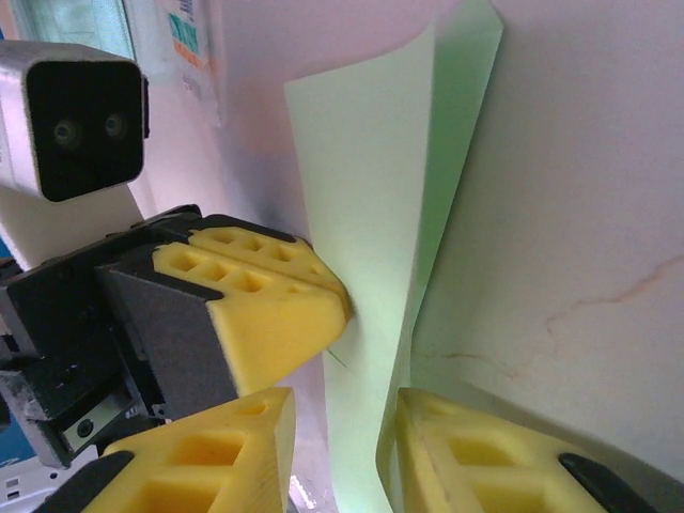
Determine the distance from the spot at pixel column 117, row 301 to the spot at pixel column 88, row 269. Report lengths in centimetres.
1.5 centimetres.
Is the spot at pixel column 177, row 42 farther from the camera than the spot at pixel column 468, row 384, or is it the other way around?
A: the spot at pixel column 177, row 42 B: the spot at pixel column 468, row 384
A
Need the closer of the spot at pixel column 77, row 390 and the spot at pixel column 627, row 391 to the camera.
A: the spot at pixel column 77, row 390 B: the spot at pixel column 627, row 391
B
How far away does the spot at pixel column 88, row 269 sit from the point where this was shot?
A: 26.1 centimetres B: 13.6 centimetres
B
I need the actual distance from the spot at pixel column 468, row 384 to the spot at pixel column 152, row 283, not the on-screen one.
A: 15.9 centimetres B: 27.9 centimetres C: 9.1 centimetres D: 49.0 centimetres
C
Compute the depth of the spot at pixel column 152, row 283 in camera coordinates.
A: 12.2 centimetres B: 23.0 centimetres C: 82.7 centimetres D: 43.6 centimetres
A
